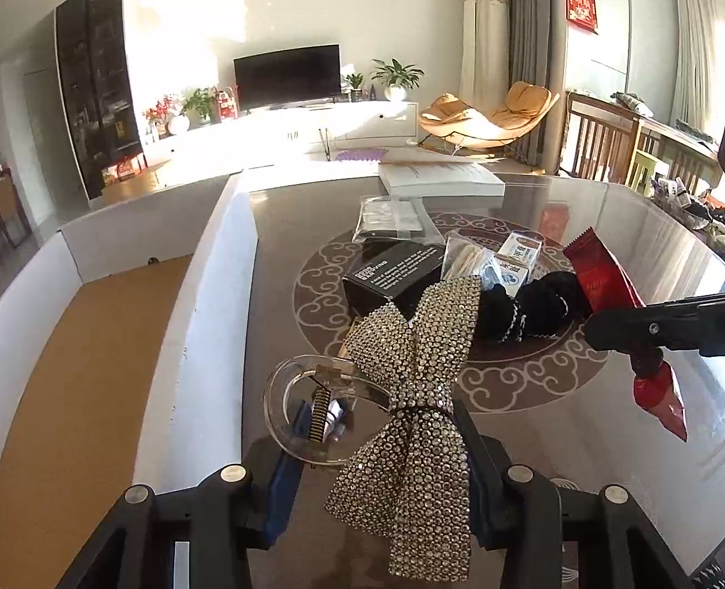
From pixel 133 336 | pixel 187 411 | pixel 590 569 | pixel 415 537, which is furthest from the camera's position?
pixel 133 336

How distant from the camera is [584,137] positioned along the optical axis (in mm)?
1873

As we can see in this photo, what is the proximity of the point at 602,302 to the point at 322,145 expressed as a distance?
2.782 meters

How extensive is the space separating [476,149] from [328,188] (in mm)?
2050

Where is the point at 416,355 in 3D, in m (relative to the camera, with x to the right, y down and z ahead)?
(0.017, 0.019, 0.105)

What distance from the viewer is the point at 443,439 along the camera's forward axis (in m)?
0.082

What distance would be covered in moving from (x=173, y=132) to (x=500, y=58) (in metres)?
2.826

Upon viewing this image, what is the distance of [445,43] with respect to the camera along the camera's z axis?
7.570 feet

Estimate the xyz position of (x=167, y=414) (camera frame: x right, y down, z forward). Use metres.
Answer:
(-0.086, 0.050, 0.124)

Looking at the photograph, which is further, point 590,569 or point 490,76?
point 490,76

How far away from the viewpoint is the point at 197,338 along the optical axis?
179 mm

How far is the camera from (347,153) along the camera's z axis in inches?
101.81

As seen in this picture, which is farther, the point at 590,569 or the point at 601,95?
the point at 601,95

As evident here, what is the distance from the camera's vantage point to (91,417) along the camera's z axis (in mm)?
224

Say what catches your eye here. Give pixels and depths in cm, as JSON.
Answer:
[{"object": "table", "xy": [629, 453], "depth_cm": 17.4}, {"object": "rhinestone bow hair clip", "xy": [419, 381], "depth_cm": 9.8}]

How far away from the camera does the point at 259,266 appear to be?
15.38 inches

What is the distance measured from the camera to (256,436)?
8.49 inches

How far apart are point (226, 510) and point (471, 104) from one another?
3.078 m
